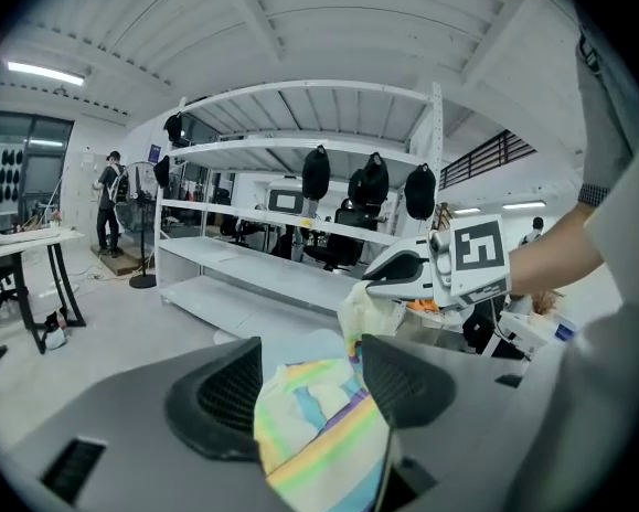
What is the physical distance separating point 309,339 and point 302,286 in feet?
1.747

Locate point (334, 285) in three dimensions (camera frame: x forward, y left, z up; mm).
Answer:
(1165, -111, -208)

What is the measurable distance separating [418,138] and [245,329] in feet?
6.086

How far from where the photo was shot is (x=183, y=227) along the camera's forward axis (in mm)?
4110

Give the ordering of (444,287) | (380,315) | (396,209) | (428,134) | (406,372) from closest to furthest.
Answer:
1. (406,372)
2. (444,287)
3. (380,315)
4. (428,134)
5. (396,209)

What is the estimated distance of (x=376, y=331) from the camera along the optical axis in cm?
24.0

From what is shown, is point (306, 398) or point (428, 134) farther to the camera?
point (428, 134)

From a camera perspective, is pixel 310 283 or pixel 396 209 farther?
pixel 396 209

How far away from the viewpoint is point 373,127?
1.091 meters

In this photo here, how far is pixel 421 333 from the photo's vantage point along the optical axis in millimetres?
1373

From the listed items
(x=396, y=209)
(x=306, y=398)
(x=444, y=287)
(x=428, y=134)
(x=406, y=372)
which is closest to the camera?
(x=406, y=372)

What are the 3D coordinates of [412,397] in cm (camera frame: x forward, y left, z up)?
(5.0, -3.8, -5.7)

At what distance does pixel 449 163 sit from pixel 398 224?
5534 millimetres

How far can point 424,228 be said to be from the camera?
0.746m

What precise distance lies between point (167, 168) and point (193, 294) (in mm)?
1163

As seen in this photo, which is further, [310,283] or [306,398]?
[310,283]

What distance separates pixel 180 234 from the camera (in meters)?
3.512

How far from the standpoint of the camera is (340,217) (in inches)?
82.53

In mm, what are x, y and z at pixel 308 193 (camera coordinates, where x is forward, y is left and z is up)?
(815, 54, 319)

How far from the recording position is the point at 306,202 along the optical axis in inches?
40.41

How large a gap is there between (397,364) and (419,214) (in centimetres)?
83.6

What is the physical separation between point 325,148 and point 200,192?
595.8 centimetres

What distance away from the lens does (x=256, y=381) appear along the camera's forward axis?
0.254ft
